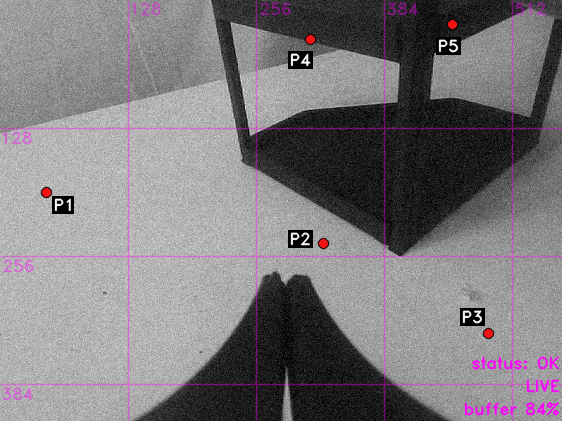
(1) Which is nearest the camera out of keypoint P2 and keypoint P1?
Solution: keypoint P2
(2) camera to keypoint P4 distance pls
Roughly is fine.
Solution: approximately 307 mm
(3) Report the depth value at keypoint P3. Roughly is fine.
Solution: approximately 270 mm
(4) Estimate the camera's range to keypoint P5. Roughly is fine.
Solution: approximately 251 mm
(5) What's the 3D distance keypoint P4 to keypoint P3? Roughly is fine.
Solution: approximately 226 mm
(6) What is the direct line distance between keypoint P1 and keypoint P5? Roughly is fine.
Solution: approximately 426 mm
